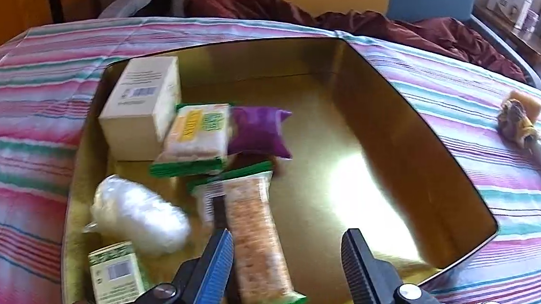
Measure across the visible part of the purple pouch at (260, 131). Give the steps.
Physical size ~ 4.3 cm
Edges: (259, 155), (263, 106)
Size in the image = sqrt((263 - 259)**2 + (155 - 106)**2) = 49 px
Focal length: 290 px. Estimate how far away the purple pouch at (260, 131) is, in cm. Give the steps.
Depth = focal length * physical size / size in the image = 290 * 4.3 / 49 = 25.4 cm
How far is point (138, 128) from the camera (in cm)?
21.0
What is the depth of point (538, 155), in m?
0.311
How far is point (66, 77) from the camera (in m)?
0.318
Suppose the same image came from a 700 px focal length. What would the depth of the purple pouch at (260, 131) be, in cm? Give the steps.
Depth = focal length * physical size / size in the image = 700 * 4.3 / 49 = 61.4 cm
